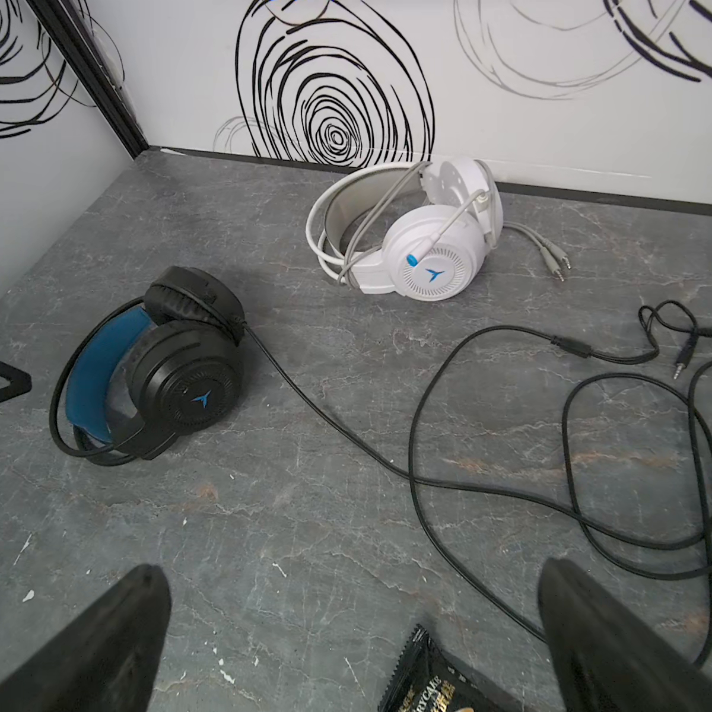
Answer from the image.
Would 'it's to the left of the white headphones seen at (426, 260)' be a correct hint for locating the black headphones seen at (184, 359) in this photo?
Yes.
Were the wrist camera rolled upside down about its lens axis, would the black headphones seen at (184, 359) show up to the left or right of the white headphones seen at (426, 260)?
Right.
